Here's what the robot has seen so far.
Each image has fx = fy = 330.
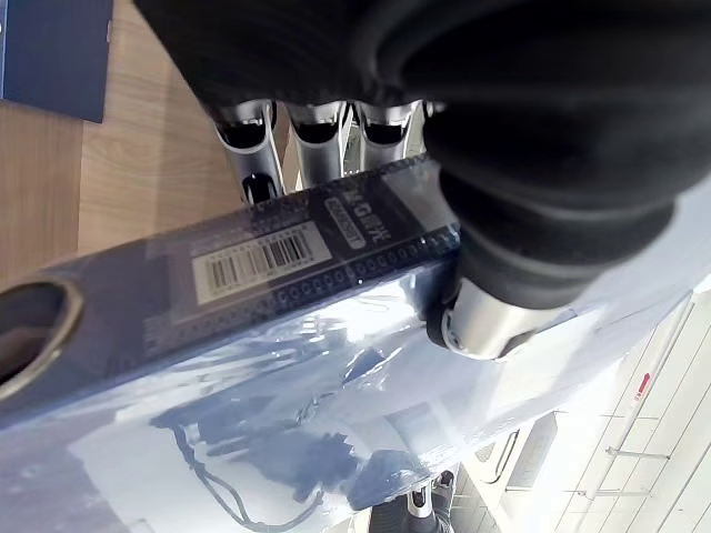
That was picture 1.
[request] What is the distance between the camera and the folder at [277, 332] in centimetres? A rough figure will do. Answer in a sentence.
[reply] I'd say 8 cm.
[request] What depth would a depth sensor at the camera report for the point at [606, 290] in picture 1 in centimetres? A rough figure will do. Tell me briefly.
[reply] Around 12 cm.
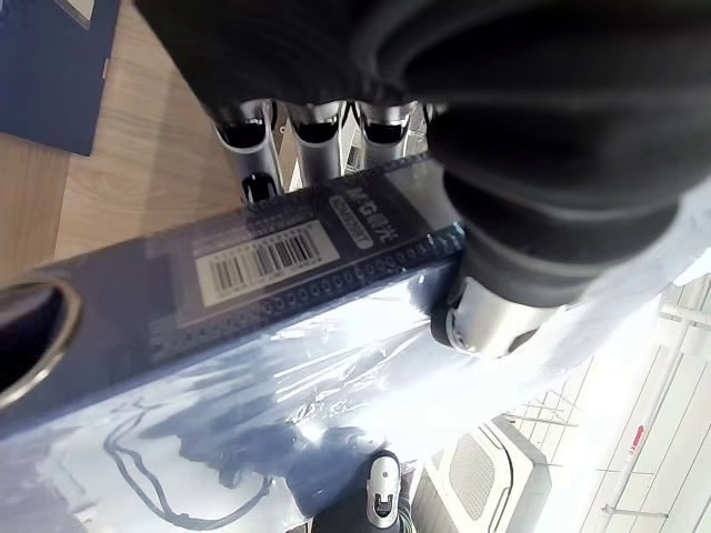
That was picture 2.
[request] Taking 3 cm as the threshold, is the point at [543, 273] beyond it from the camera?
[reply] yes
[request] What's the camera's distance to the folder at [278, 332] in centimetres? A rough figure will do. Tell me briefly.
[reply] Roughly 8 cm from the viewpoint.
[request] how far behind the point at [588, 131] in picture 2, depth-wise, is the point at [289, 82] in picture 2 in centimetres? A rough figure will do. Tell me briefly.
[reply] Roughly 2 cm.
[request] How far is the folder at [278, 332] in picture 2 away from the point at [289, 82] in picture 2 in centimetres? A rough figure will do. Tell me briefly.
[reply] Straight line: 5 cm.
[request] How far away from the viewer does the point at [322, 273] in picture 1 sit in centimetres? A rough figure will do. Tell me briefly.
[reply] 9 cm.
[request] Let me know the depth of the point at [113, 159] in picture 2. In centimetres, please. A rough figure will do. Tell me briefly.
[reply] Depth: 59 cm.
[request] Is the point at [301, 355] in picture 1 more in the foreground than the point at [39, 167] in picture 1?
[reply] yes
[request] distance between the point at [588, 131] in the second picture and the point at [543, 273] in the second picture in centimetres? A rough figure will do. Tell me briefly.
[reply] Roughly 3 cm.
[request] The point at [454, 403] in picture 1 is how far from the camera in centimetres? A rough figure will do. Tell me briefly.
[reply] Maybe 15 cm.
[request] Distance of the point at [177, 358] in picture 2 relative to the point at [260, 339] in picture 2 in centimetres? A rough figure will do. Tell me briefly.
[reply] About 2 cm.
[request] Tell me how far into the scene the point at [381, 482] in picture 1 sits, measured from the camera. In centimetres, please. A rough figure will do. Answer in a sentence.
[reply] It's 19 cm away.
